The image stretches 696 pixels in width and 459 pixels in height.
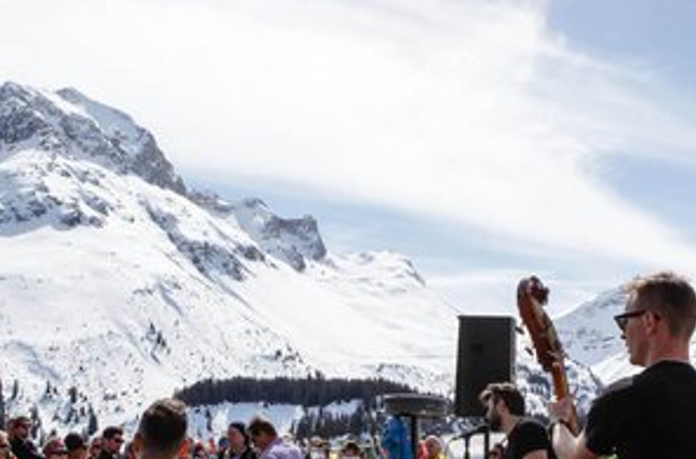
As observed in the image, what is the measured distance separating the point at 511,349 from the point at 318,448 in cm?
890

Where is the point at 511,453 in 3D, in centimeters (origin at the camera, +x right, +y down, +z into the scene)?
(89, 121, 593)

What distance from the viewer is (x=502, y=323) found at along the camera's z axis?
10.7m

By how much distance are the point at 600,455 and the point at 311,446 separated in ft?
52.4

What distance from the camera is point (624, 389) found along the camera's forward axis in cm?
376

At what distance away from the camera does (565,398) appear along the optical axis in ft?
16.0

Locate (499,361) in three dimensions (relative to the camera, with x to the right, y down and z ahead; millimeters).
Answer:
(1492, 1296, 10782)

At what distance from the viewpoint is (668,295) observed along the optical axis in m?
3.93

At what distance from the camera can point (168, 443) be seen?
14.3ft

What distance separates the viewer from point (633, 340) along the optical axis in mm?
3979

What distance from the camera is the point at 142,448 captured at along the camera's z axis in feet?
14.4

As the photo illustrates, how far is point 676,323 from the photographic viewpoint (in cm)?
391

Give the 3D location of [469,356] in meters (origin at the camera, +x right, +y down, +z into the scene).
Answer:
(1.21, 1.27, 10.98)

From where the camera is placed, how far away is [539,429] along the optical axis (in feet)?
19.3
